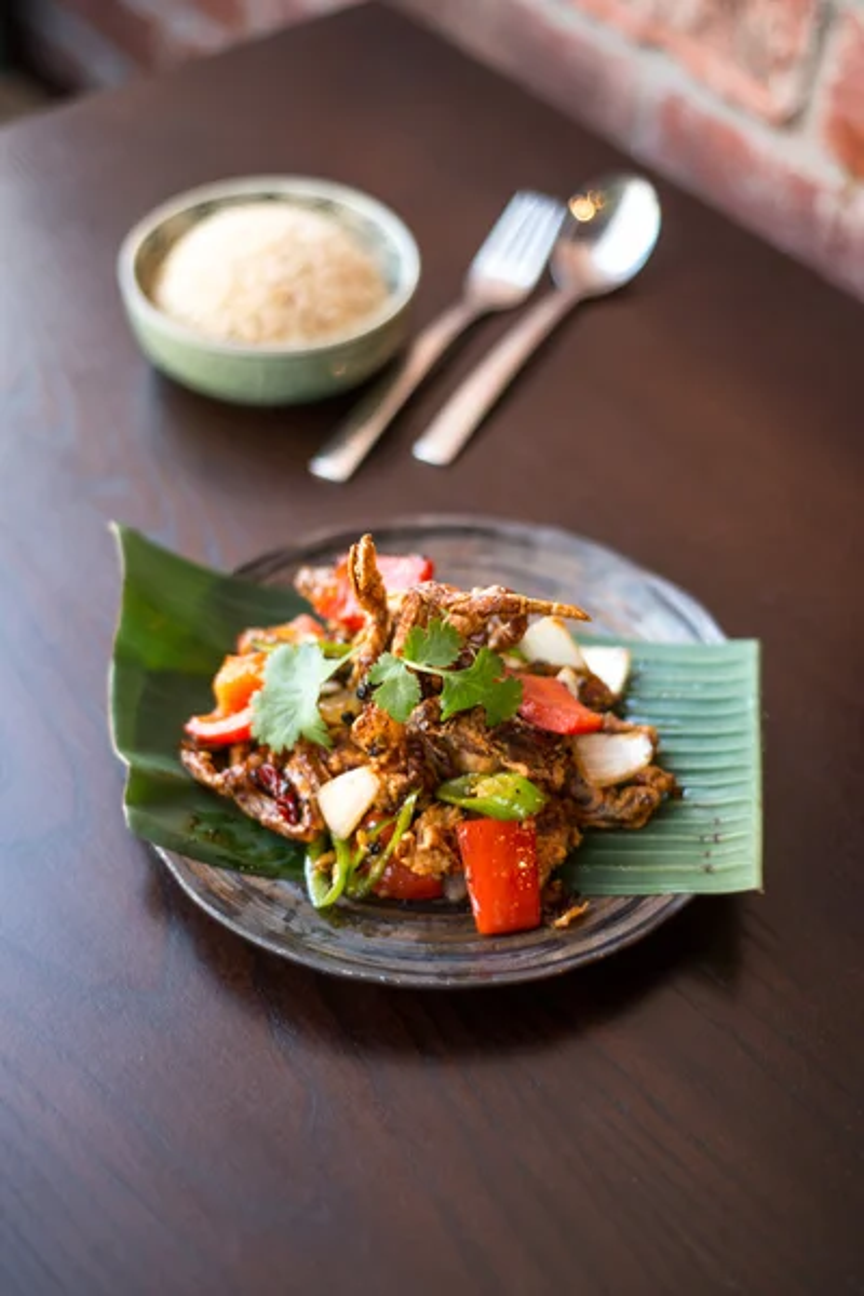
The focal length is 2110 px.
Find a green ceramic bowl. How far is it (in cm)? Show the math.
Location: (271, 359)
Endpoints: (124, 303), (413, 292)
Span in pixels = sqrt((413 - 124)^2 + (303 - 292)^2) = 289 px
True span: about 12.7 cm
Distance from the camera = focal length * true span / span in pixels = 2110 * 12.7 / 289 = 92.7 cm
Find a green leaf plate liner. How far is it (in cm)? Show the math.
Location: (603, 865)
Endpoints: (111, 683), (759, 793)
Span in pixels = sqrt((759 - 111)^2 + (793 - 683)^2) = 657 px
True span: about 24.4 cm
Distance from the camera = focal length * true span / span in pixels = 2110 * 24.4 / 657 = 78.4 cm
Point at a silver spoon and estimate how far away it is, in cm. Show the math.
Location: (577, 277)
Endpoints: (426, 463), (649, 184)
Span in pixels = sqrt((649 - 426)^2 + (463 - 184)^2) = 357 px
True span: about 17.3 cm
Distance from the camera = focal length * true span / span in pixels = 2110 * 17.3 / 357 = 102.2 cm
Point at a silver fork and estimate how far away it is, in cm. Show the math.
Location: (437, 338)
Endpoints: (322, 476), (558, 201)
Span in pixels = sqrt((558 - 322)^2 + (476 - 201)^2) = 362 px
True span: about 17.2 cm
Distance from the camera = focal length * true span / span in pixels = 2110 * 17.2 / 362 = 100.3 cm
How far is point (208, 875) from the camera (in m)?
0.738
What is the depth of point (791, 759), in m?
0.809
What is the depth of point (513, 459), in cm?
92.8
